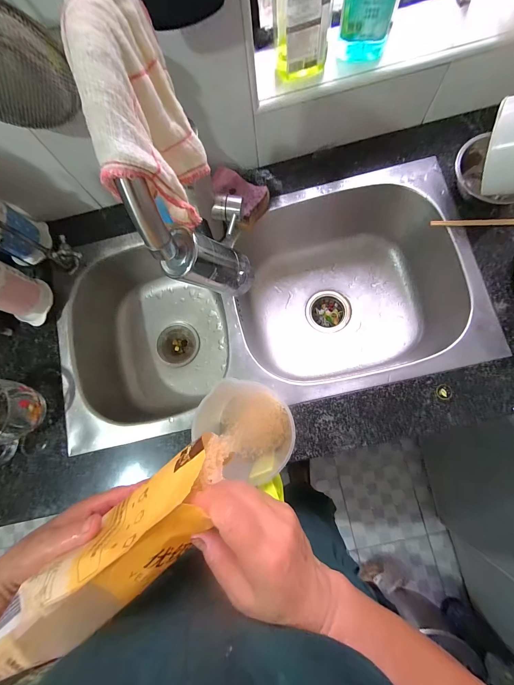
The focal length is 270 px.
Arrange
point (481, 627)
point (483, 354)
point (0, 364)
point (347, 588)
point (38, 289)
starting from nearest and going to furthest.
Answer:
1. point (347, 588)
2. point (483, 354)
3. point (38, 289)
4. point (0, 364)
5. point (481, 627)

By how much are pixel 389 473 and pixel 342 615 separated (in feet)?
3.770

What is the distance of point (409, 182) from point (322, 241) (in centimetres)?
19.9

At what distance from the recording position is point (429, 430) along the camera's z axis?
43.5 cm

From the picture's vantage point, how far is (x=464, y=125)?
54.4 centimetres

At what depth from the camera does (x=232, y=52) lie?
15.71 inches

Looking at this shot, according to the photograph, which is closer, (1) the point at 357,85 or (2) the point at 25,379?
(1) the point at 357,85

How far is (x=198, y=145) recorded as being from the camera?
25.7 centimetres

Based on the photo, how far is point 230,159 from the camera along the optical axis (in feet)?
1.770

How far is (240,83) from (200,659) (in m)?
0.664

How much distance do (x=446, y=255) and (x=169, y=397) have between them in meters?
0.642

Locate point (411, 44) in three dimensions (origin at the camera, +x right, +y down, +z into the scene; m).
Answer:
(0.262, -0.498, 0.484)

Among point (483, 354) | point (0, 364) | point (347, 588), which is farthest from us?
point (0, 364)

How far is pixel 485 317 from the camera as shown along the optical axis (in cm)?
45.8

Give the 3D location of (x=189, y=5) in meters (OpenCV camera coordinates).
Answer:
(-0.073, -0.366, 0.325)

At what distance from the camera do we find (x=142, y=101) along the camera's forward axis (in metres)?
0.204

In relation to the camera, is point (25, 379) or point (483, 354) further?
point (25, 379)

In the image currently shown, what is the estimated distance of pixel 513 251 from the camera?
1.575 feet

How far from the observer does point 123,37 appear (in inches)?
7.11

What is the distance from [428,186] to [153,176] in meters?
0.547

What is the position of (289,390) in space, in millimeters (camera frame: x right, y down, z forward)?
(58, 86, 465)

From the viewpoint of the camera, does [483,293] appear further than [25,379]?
No

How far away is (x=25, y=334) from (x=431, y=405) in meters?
0.757
